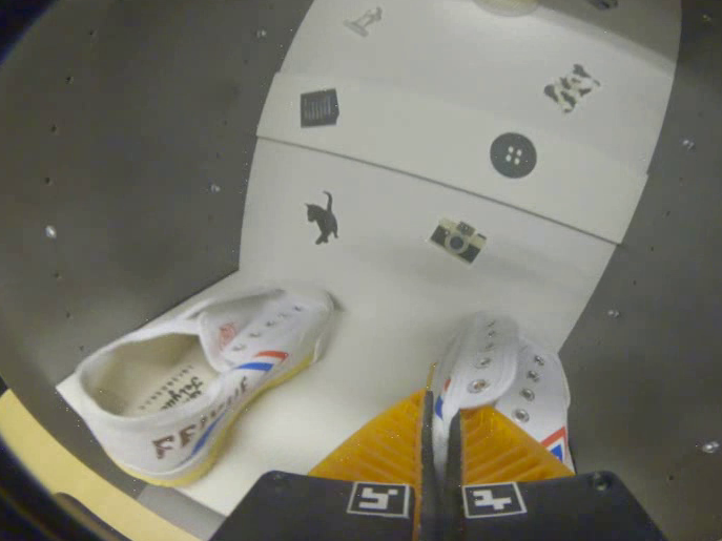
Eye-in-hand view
[request] Which is the more faraway one, the surface at 328,109 or the surface at 604,169?
[reply] the surface at 328,109
[request] How much distance separates the camera from the shoe cabinet at 373,315?
[reply] 32.0 centimetres
[request] Find the real distance, not the image one, between the stepped white back panels at 469,138 and the shoe cabinet at 373,315.
[reply] 20.2 centimetres
[request] Judging from the image, how far is the surface at 573,105 from the surface at 478,28?
[reply] 11.5 centimetres
[request] Measure how far the surface at 328,109 and the surface at 204,106 are from each other.
[reply] 11.3 centimetres
[request] Let me know the depth of the stepped white back panels at 469,138.
[reply] 24.2 centimetres
[request] Of the surface at 416,62 and the surface at 312,265, which is a longer way from the camera?
[reply] the surface at 312,265
